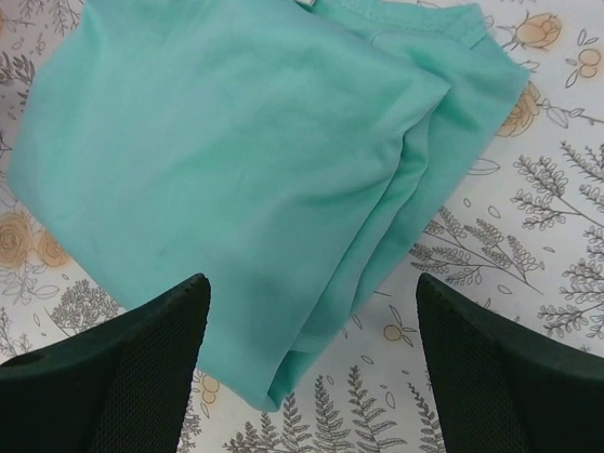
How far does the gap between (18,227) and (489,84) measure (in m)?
0.31

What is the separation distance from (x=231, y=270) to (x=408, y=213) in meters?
0.09

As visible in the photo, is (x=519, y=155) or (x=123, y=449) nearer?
(x=123, y=449)

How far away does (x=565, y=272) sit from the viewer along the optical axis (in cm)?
18.8

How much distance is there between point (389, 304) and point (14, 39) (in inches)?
12.52

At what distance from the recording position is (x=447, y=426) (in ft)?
0.37

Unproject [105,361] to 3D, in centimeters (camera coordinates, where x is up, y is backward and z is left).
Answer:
(-2.5, -7.8, 3.6)

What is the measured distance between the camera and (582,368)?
6.8 cm

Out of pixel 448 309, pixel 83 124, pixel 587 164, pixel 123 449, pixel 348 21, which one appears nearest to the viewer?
pixel 123 449

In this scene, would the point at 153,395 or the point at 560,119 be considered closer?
the point at 153,395

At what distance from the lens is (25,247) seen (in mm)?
293

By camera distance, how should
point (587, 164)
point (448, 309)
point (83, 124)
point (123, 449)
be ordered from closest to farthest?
point (123, 449)
point (448, 309)
point (587, 164)
point (83, 124)

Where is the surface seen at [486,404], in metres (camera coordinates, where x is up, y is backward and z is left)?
(-0.037, -0.086, -0.038)

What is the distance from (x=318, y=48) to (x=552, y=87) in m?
0.11

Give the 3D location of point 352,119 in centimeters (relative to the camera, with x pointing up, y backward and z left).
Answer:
(4.7, -18.5, -2.2)

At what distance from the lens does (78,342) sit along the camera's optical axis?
0.09 meters

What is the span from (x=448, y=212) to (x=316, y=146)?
72 mm

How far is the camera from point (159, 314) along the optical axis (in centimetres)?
10.5

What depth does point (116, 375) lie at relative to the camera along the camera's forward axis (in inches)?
3.22

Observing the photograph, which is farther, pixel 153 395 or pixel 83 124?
pixel 83 124

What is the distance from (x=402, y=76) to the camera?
0.557 feet

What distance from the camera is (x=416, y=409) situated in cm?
20.6

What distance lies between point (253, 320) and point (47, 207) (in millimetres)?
148
